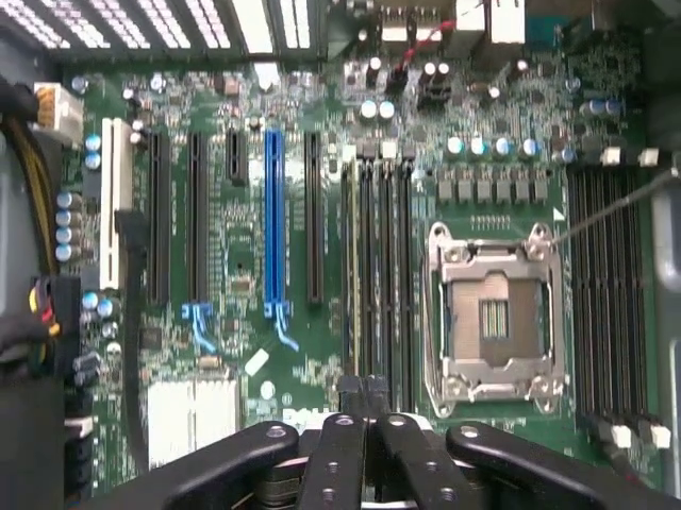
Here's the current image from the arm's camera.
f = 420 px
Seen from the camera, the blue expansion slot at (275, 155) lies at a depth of 21.9 cm.
